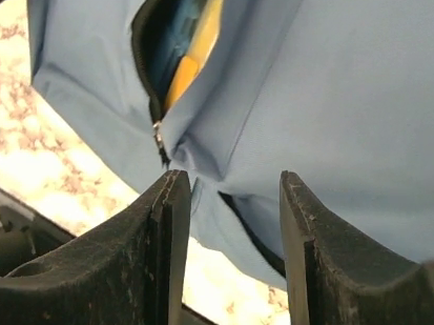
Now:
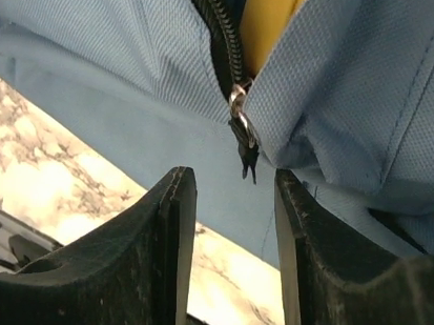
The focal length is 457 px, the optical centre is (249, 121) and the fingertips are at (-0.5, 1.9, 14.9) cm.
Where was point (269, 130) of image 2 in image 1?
[171, 145]
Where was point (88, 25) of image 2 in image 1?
[97, 78]
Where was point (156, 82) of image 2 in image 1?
[126, 114]
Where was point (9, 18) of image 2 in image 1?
[52, 62]
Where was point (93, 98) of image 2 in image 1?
[91, 114]
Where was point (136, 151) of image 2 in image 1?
[111, 150]
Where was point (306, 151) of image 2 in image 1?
[185, 155]
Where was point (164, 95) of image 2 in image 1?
[129, 120]
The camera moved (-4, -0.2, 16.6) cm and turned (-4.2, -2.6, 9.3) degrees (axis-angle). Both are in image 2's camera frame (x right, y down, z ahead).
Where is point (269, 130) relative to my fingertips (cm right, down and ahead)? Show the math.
In image 1: (171, 145)
Lens distortion: small
Without the rotation = (171, 145) rotated by (4.2, 2.6, -9.3) degrees = (194, 122)
Shift in x = 194 − 269 = -75 px
Pixels from centre = 194 − 249 = -55 px
Depth = (focal length × move right − pixels from centre × move ahead) / shift = (457 × (-4) − (-55) × 16.6) / (-75) = (-1828 − (-913)) / (-75) = -915 / (-75) = 12.2 cm
Right of the camera = (x − centre x) × depth / focal length = (269 − 249) × 12.2 / 457 = 0.5 cm
Down from the camera = (y − centre y) × depth / focal length = (130 − 121) × 12.2 / 457 = 0.2 cm
From the fingertips = (right, down, depth) − fingertips = (0.5, 0.2, 12.2) − (-0.5, 1.9, 14.9) = (1.0, -1.7, -2.7) cm
Between the fingers? no
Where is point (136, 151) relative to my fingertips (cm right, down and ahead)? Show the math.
In image 1: (111, 150)
Lens distortion: small, but the point shifts too little to triangulate reliably
Depth by eye ≈ 22.1 cm
Right of the camera = (x − centre x) × depth / focal length = (136 − 249) × 22.1 / 457 = -5.5 cm
Down from the camera = (y − centre y) × depth / focal length = (151 − 121) × 22.1 / 457 = 1.5 cm
From the fingertips = (right, down, depth) − fingertips = (-5.5, 1.5, 22.1) − (-0.5, 1.9, 14.9) = (-5.0, -0.4, 7.2) cm
Between the fingers? no
